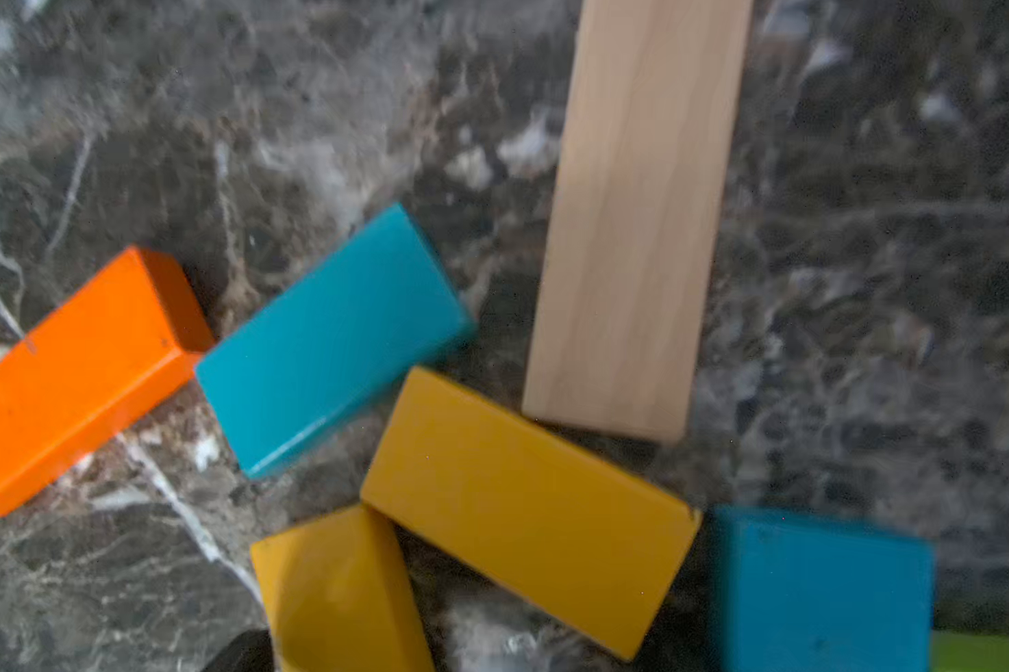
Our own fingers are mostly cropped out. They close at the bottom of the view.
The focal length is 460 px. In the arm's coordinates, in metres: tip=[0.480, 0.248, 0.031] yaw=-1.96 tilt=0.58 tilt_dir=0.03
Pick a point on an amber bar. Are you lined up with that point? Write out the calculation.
Amber bar: pixel (356, 642)
Where the gripper would land: (465, 628)
Offset right in the image ≈ -0.020 m
Offset up in the image ≈ 0.001 m
Image right, in the arm's axes = (cos(yaw), sin(yaw)) = (cos(-1.96), sin(-1.96)) = (-0.379, -0.925)
Image up, in the arm's axes = (-sin(yaw), cos(yaw)) = (0.925, -0.379)
Move = offset right × image right + offset up × image up = -0.020 × (-0.379, -0.925) + 0.001 × (0.925, -0.379) = (0.009, 0.018) m
Goal = tip + move = (0.480, 0.248) + (0.009, 0.018) = (0.489, 0.266) m
Distance to move = √(0.009² + 0.018²) = 0.02012 m
Lined up (within 0.02 m)? 0.02012 ≥ 0.02, so no
